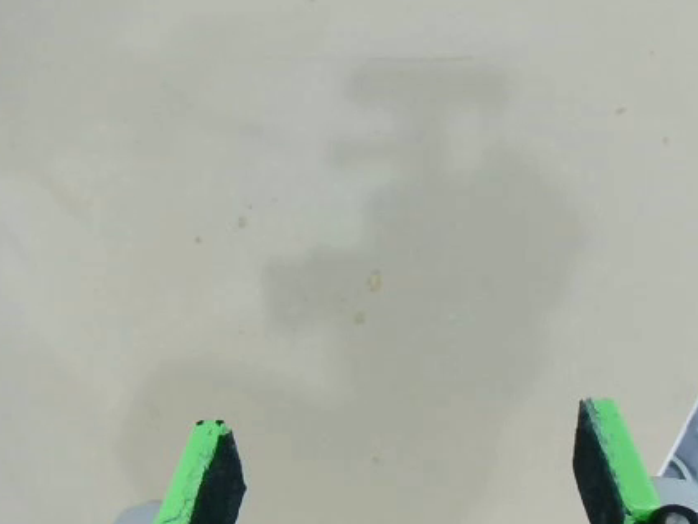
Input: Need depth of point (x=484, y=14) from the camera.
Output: roughly 29.6 centimeters
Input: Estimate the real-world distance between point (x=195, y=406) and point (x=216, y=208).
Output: roughly 11.8 centimeters
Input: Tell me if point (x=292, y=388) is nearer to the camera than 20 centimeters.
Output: no
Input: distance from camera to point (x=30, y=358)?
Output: roughly 33.4 centimeters
